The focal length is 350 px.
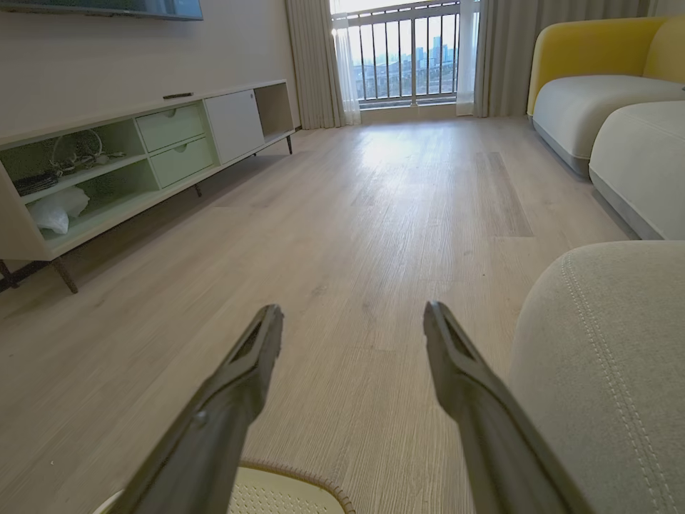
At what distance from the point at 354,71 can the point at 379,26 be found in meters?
0.444

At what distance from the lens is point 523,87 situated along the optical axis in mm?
3076

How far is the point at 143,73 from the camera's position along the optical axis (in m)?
1.791

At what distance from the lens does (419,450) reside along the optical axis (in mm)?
582

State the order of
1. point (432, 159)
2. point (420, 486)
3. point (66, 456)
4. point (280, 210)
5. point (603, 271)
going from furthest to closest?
point (432, 159)
point (280, 210)
point (66, 456)
point (420, 486)
point (603, 271)

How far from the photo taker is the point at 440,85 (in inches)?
132.73

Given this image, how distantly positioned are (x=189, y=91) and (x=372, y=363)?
205.6cm

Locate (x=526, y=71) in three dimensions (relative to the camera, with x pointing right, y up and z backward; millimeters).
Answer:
(1602, 1621, -3014)

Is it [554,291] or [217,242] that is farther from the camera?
[217,242]

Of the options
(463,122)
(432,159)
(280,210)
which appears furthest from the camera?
(463,122)

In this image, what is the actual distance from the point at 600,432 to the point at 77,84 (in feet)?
6.506

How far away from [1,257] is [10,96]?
0.598 meters

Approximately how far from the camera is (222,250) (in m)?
1.368

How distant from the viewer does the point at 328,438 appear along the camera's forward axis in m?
0.623

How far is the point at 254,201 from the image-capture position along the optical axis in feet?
5.989

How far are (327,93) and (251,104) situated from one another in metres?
1.602

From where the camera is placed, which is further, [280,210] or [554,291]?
[280,210]

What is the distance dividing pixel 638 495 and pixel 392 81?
3.767m

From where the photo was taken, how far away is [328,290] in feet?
3.386

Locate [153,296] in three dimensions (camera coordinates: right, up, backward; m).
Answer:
(-0.599, -0.127, -1.131)

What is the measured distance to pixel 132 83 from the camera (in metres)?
1.729

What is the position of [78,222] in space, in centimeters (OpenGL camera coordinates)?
(-94.5, 12.4, -126.8)

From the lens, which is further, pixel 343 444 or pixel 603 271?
pixel 343 444
